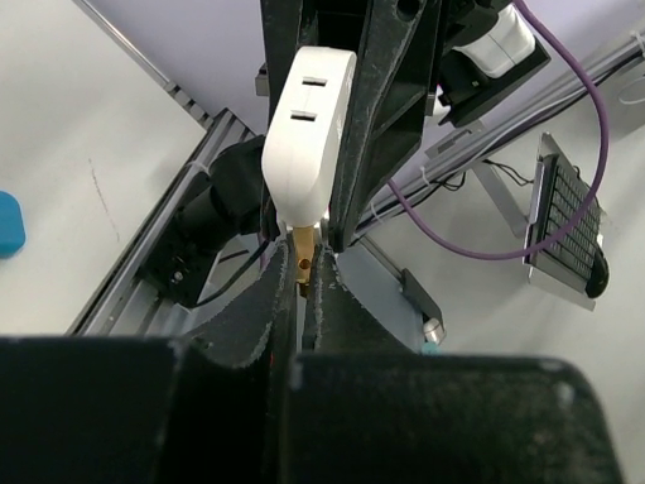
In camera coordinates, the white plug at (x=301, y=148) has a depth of 5 inches.
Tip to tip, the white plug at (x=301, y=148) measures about 2 inches.
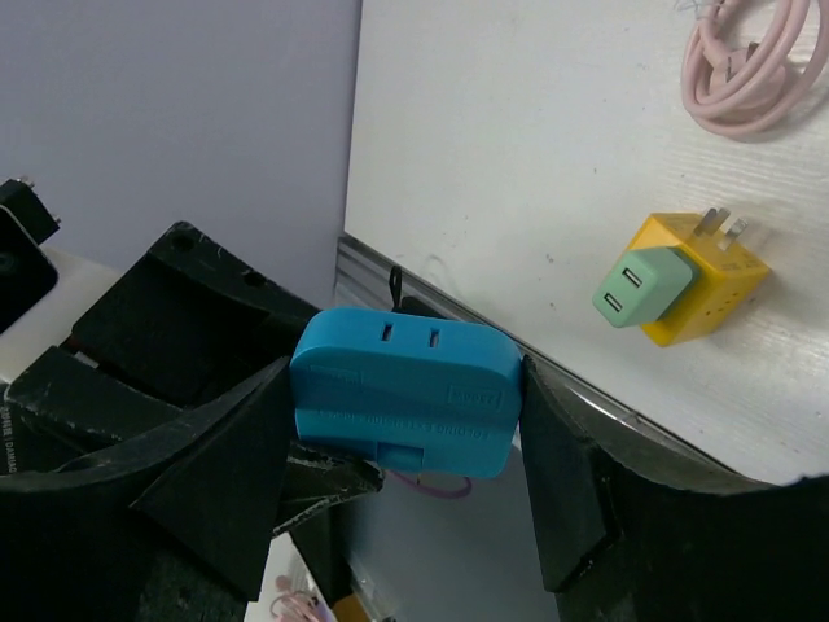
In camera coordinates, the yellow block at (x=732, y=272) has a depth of 11 inches.
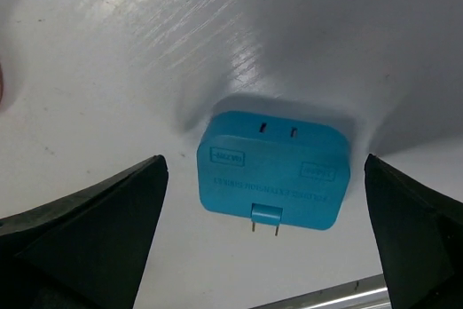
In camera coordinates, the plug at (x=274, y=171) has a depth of 6 inches.
